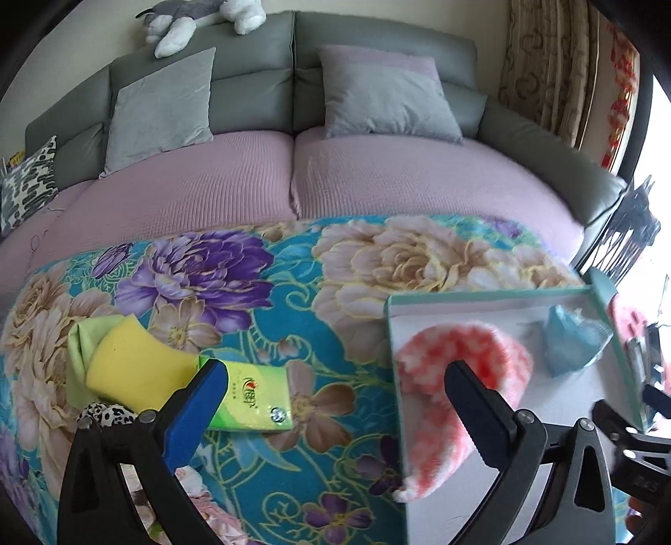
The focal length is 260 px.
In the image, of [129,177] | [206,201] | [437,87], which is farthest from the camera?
[437,87]

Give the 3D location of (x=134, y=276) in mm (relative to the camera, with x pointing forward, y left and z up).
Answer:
(247, 245, 16)

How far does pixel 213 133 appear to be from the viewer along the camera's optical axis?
2.066 feet

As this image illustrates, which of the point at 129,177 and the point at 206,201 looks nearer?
the point at 206,201

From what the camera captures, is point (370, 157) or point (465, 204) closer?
point (465, 204)

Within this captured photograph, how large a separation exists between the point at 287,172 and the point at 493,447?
549 mm

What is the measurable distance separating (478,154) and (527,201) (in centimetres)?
22.4

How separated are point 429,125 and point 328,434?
73.0 cm

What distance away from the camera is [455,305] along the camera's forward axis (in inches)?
8.19

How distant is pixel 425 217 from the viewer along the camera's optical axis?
341 millimetres

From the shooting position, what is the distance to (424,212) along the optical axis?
1.217ft

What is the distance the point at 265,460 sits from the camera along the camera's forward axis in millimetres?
146

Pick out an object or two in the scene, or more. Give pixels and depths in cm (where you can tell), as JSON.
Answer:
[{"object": "striped cloth", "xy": [461, 356]}, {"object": "pink seat cover", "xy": [251, 180], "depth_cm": 41.6}, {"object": "light green cloth", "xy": [82, 352]}, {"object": "plush husky", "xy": [201, 18]}, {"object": "yellow sponge", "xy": [134, 364], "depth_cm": 14.0}, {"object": "green tissue pack", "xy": [251, 398], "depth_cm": 14.7}]

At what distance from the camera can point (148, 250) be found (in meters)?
0.280

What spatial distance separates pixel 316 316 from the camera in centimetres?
22.6

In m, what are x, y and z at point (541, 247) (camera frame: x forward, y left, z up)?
(0.306, -0.326, 0.064)

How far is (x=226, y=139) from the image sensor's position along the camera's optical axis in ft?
1.879

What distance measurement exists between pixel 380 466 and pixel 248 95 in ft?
3.012
